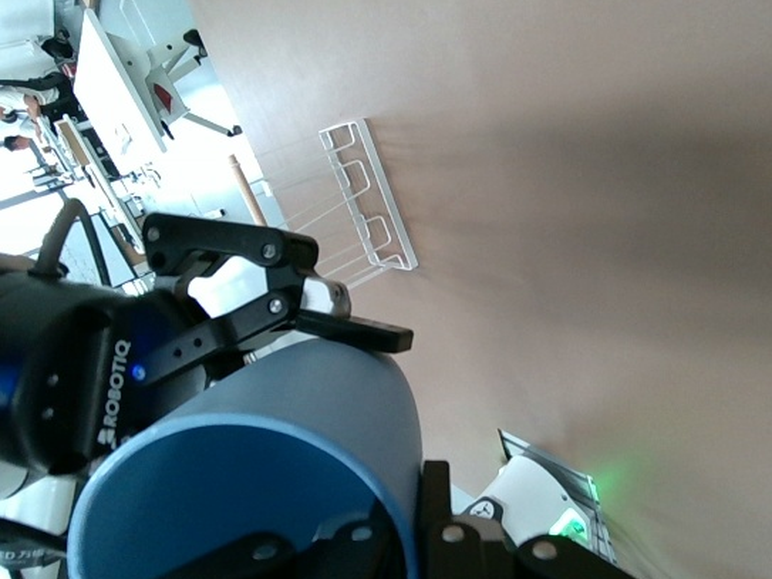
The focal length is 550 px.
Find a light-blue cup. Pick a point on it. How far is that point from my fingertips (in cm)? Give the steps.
Where the fingertips would meet: at (422, 492), depth ~ 16.4 cm
Light-blue cup: at (286, 450), depth ~ 20.3 cm
Forward = object depth - fingertip depth = 20.3 - 16.4 = 3.9 cm
Right of the fingertips ~ -5.3 cm
Down from the fingertips ~ -0.1 cm
Distance = sqrt(forward**2 + right**2 + down**2) = sqrt(3.9**2 + (-5.3)**2 + (-0.1)**2) = 6.6 cm
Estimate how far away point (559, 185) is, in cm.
52.5
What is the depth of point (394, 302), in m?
0.961
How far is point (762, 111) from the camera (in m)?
0.353
